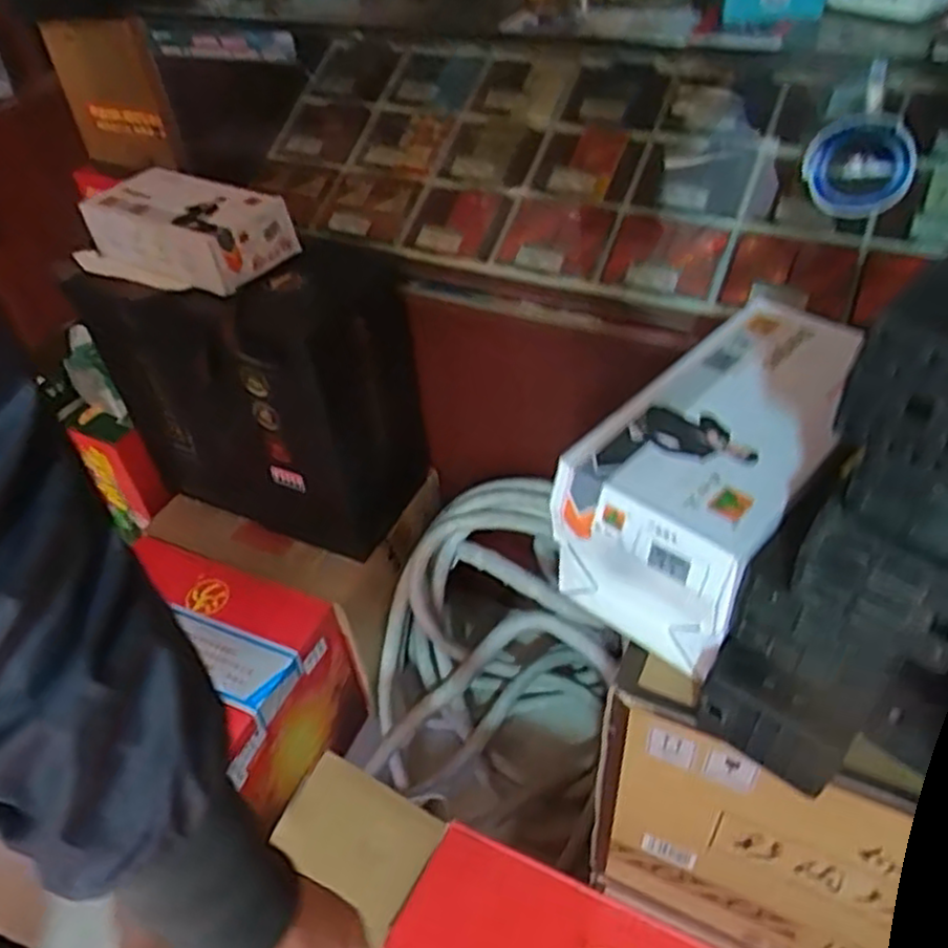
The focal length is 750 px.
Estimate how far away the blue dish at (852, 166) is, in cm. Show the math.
Opposite edges: (800, 166), (918, 166)
Real size ~ 9.4 cm
Size in pixels = 918 - 800 = 118 px
Depth = focal length * real size / size in pixels = 750 * 9.4 / 118 = 59.7 cm
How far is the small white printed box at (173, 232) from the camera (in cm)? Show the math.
Opposite edges: (81, 202), (300, 253)
Real size ~ 26.4 cm
Size in pixels = sqrt((300 - 81)**2 + (253 - 202)**2) = 225 px
Depth = focal length * real size / size in pixels = 750 * 26.4 / 225 = 88.0 cm
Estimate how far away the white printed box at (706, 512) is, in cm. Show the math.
Opposite edges: (793, 307), (612, 628)
Real size ~ 24.8 cm
Size in pixels = sqrt((793 - 612)**2 + (628 - 307)**2) = 369 px
Depth = focal length * real size / size in pixels = 750 * 24.8 / 369 = 50.4 cm
